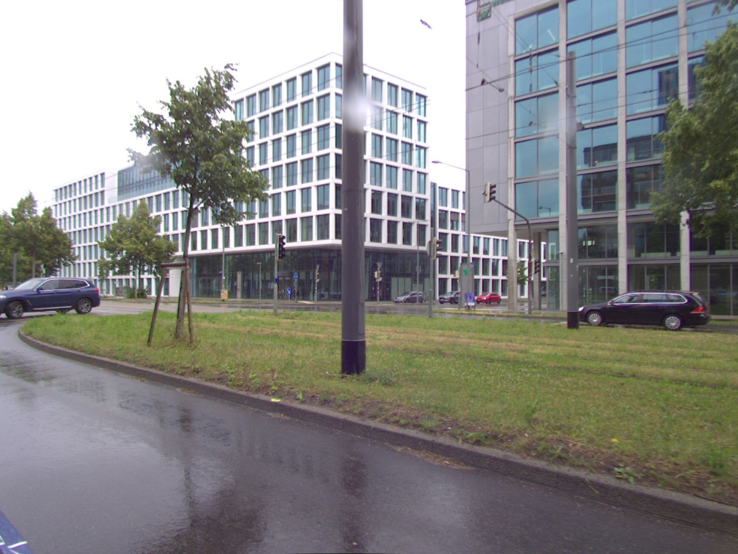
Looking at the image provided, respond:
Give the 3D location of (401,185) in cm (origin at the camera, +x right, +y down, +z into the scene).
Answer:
(405, -1145, 5949)

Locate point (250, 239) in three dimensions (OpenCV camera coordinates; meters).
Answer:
(-15.95, -4.81, 60.90)

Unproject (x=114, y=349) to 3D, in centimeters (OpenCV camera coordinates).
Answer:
(-512, 142, 901)

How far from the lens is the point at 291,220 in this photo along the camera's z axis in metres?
56.0

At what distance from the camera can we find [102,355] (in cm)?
835

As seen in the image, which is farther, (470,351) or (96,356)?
(470,351)

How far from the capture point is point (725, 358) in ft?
31.6

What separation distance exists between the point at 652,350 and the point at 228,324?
13.4 metres

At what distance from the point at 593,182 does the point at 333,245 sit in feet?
87.9

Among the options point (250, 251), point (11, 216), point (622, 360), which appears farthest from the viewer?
point (250, 251)

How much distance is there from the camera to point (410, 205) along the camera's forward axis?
61.1 metres

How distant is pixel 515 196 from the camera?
4026 cm

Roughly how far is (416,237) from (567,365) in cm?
5306

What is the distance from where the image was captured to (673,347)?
11841 mm

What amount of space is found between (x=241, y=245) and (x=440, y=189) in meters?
31.0

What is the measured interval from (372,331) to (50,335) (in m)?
9.06

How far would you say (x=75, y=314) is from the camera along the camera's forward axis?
20055 mm

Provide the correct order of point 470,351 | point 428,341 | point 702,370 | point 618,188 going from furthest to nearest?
point 618,188, point 428,341, point 470,351, point 702,370

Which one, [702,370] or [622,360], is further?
[622,360]

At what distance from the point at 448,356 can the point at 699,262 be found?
32.7m

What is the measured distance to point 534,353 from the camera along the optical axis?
32.7 ft

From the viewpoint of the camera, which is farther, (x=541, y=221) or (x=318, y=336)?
(x=541, y=221)

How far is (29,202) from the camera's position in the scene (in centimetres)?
4508
